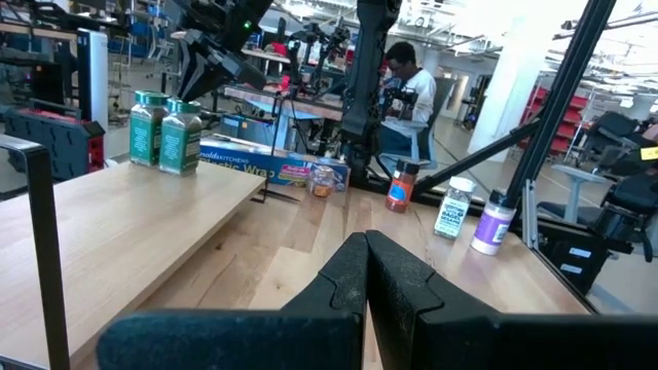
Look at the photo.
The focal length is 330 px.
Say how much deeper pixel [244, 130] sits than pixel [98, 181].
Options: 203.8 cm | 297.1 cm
203.8 cm
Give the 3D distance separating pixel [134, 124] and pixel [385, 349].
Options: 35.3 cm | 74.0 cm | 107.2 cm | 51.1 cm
51.1 cm
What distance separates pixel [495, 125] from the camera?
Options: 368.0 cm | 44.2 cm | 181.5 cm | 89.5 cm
368.0 cm
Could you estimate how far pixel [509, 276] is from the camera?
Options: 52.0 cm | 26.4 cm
52.0 cm
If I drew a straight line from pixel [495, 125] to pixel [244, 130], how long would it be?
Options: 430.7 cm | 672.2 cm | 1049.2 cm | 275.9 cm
275.9 cm
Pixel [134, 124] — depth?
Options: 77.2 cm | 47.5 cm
47.5 cm
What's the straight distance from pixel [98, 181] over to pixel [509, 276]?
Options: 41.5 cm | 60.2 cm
60.2 cm
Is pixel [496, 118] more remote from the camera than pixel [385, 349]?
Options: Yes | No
Yes
